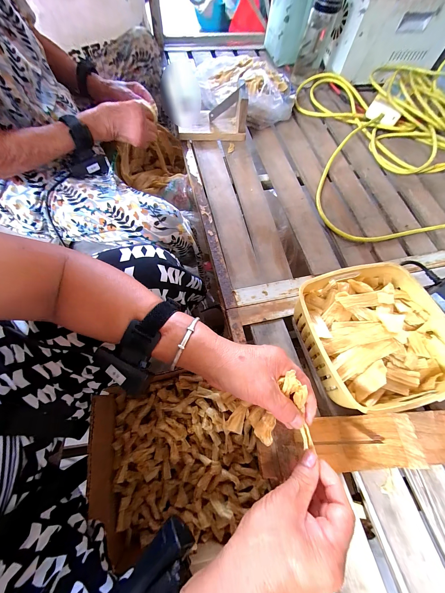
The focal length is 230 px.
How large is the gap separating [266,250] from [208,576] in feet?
1.386

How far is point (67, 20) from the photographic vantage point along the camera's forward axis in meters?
0.546

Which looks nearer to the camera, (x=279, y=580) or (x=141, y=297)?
(x=279, y=580)

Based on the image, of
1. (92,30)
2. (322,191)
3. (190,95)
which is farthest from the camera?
(190,95)

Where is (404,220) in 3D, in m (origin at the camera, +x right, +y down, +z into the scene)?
(0.394, -0.164, 0.496)

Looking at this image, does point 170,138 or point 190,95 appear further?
point 190,95

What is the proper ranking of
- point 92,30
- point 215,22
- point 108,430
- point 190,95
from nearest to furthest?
point 108,430, point 92,30, point 190,95, point 215,22

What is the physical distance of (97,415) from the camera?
400mm

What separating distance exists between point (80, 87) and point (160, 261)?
525 mm

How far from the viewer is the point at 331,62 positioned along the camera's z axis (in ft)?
2.206

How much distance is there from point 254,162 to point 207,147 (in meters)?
0.120

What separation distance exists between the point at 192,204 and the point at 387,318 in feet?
1.564

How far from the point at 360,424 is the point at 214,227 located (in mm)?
384

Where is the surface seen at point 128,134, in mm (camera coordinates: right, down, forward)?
(-179, -309, 440)

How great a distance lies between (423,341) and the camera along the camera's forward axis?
0.305 meters

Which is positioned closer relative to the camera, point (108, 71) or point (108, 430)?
point (108, 430)

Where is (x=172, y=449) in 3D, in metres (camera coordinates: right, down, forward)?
(-0.089, 0.273, 0.409)

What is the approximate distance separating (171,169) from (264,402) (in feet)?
2.123

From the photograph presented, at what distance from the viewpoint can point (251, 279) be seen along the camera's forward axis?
0.416 m

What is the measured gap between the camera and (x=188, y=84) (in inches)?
28.28

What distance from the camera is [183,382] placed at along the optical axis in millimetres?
451

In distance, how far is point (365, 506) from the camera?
0.287 meters

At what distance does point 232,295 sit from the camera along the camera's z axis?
399 millimetres
